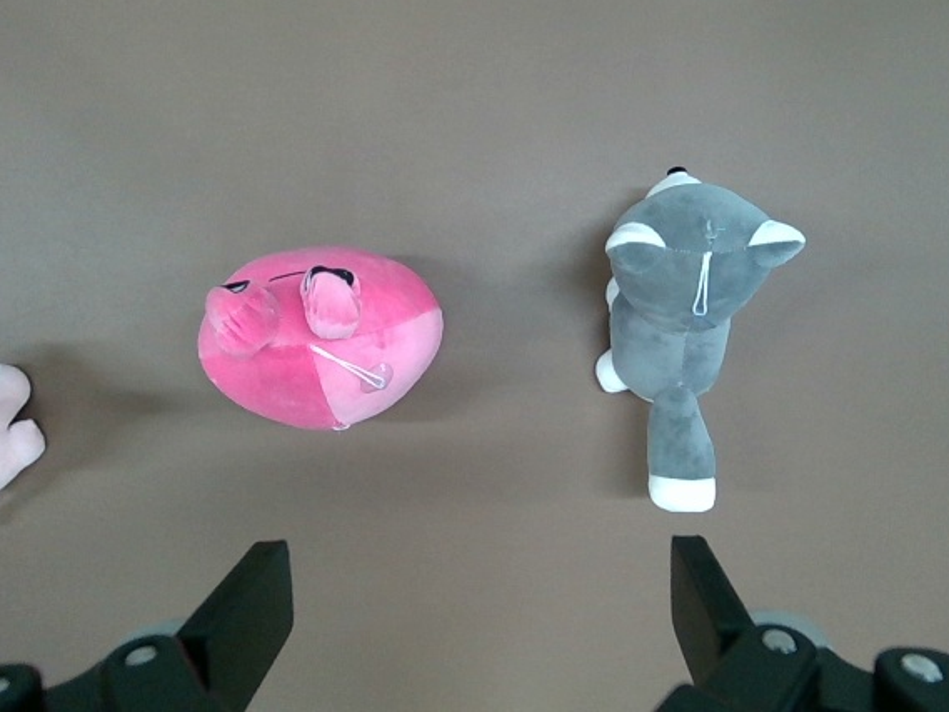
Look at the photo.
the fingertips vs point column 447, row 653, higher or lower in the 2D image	Higher.
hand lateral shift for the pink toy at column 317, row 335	Left 12.8 centimetres.
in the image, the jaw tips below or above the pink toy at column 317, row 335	Below.
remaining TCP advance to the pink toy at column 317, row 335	28.1 centimetres.
